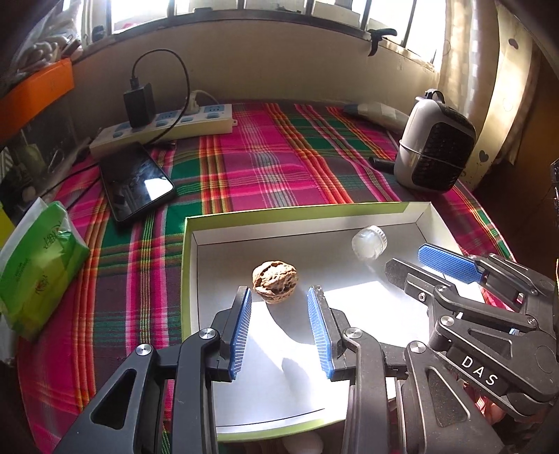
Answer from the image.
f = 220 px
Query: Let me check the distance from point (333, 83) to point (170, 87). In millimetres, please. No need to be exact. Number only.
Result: 361
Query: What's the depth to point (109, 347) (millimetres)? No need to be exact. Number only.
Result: 111
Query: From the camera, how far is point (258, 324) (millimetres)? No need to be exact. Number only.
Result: 141
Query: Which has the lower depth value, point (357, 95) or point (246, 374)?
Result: point (246, 374)
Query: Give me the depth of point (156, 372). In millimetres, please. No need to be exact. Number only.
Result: 59
